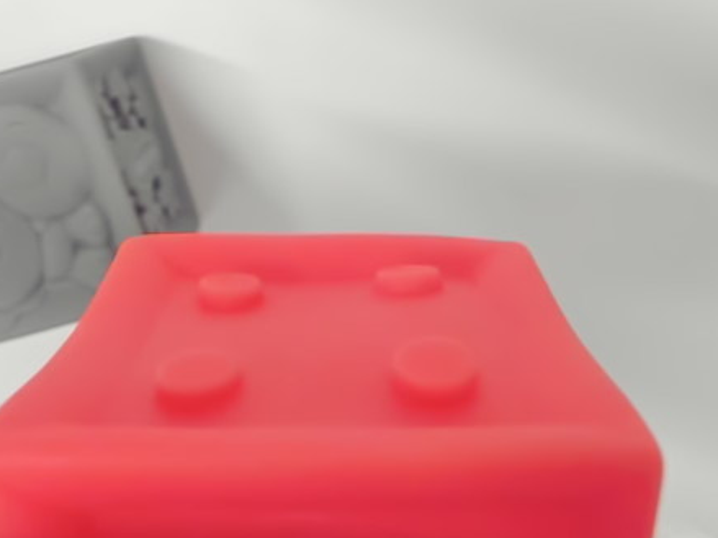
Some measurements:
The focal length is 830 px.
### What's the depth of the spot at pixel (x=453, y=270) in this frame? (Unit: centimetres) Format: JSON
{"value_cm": 10.2}

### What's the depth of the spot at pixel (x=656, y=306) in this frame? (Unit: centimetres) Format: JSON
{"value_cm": 24.1}

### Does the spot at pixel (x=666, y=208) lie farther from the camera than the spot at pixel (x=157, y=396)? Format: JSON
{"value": true}

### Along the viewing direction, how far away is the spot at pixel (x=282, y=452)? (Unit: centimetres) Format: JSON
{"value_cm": 6.7}

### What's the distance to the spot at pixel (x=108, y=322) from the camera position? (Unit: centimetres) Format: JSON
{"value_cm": 8.6}

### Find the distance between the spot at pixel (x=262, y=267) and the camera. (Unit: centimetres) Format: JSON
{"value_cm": 10.0}

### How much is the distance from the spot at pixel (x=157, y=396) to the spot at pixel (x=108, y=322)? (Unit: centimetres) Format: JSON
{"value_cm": 1.6}

